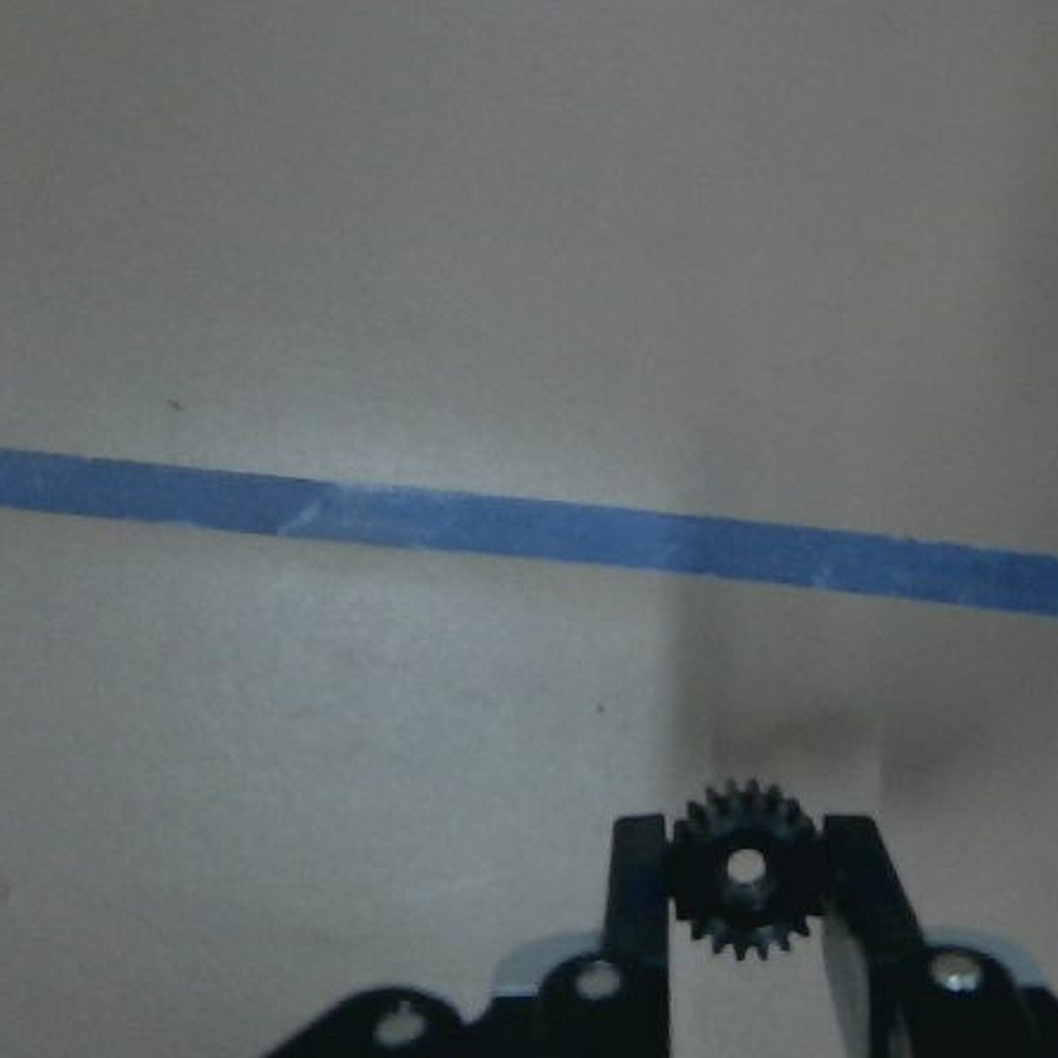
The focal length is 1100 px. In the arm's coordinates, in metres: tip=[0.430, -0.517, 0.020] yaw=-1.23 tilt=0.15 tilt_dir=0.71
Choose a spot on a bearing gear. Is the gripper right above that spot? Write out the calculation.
Bearing gear: pixel (743, 855)
Going straight down, the gripper lands at: (743, 885)
Offset right in the picture ~ 0.000 m
Offset up in the picture ~ 0.004 m
Picture right, in the arm's axes = (cos(yaw), sin(yaw)) = (cos(-1.23), sin(-1.23)) = (0.334, -0.942)
Picture up, in the arm's axes = (-sin(yaw), cos(yaw)) = (0.942, 0.334)
Move = offset right * picture right + offset up * picture up = 0.000 * (0.334, -0.942) + 0.004 * (0.942, 0.334) = (0.004, 0.001) m
New position = tip + move = (0.430, -0.517) + (0.004, 0.001) = (0.434, -0.516) m
Distance to move = sqrt(0.004**2 + 0.001**2) = 0.004 m
Lined up (within 0.02 m)? 0.004 < 0.02, so yes
